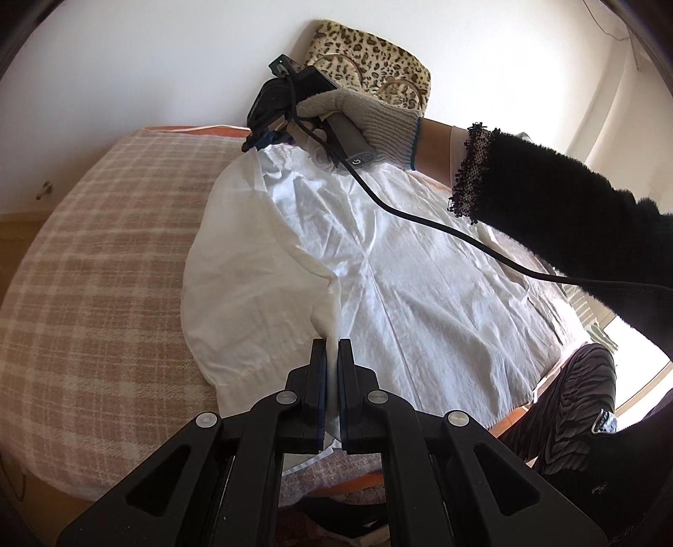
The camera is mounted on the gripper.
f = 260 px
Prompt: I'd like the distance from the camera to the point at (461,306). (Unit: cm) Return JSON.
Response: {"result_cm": 27.5}

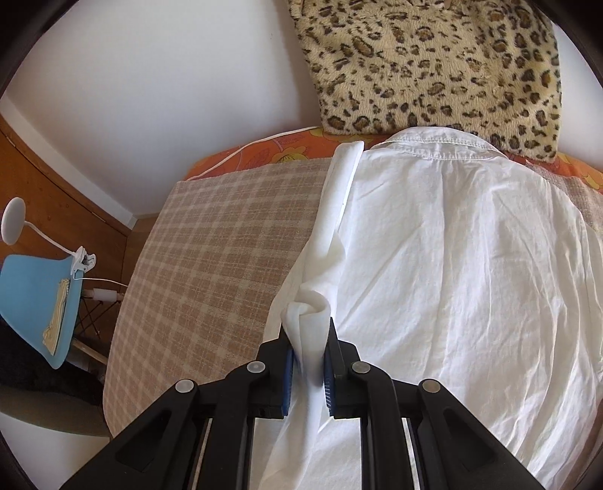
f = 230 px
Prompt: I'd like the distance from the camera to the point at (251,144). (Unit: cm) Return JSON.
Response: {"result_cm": 38.9}

